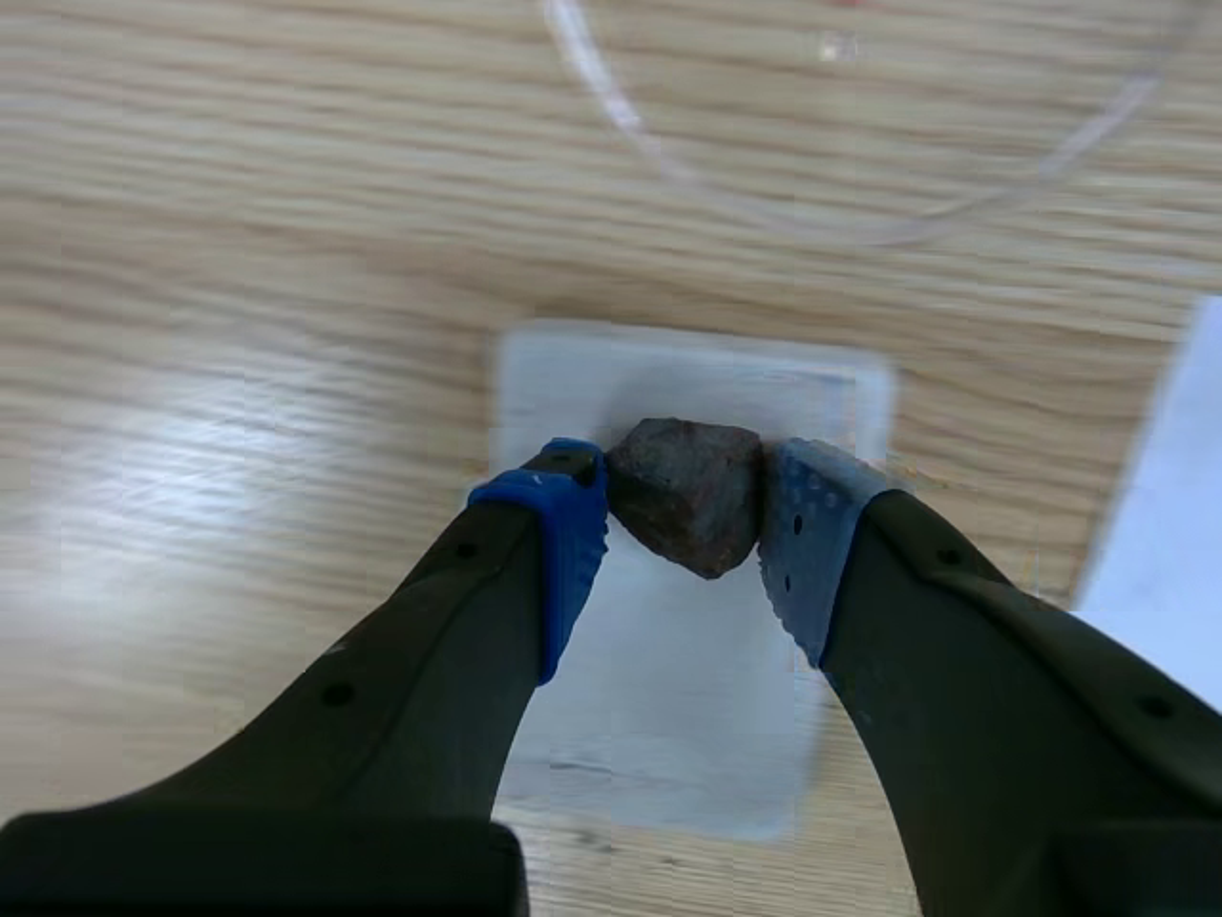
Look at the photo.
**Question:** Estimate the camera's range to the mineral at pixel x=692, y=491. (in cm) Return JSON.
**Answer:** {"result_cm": 12.9}

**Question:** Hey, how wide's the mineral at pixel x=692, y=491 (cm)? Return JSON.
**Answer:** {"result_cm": 2.8}

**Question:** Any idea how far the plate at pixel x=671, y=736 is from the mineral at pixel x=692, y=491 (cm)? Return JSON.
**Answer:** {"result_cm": 5.1}

